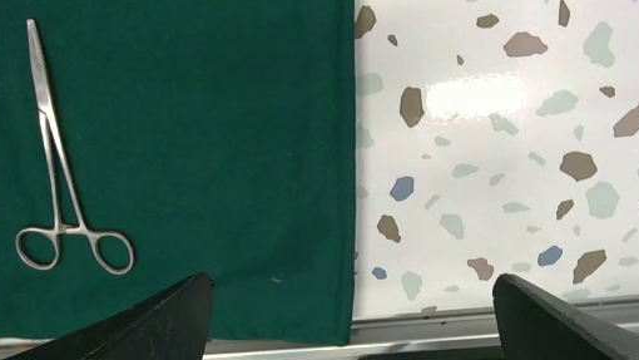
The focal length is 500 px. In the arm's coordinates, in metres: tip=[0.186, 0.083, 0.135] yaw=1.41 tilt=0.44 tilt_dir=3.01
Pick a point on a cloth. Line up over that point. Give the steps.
Cloth: pixel (198, 37)
Spot straight below the gripper: (357, 163)
Error right in the image ≈ -0.076 m
Error up in the image ≈ 0.063 m
Image right, in the arm's axes = (cos(yaw), sin(yaw)) = (cos(1.41), sin(1.41)) = (0.160, 0.987)
Image up, in the arm's axes = (-sin(yaw), cos(yaw)) = (-0.987, 0.160)
Move = error right × image right + error up × image up = -0.076 × (0.160, 0.987) + 0.063 × (-0.987, 0.160) = (-0.074, -0.065) m
Goal = tip + move = (0.186, 0.083) + (-0.074, -0.065) = (0.112, 0.018) m
Distance to move = √((-0.074)² + (-0.065)²) = 0.098 m
Lined up to begin with (within 0.02 m)? 0.098 ≥ 0.02, so no
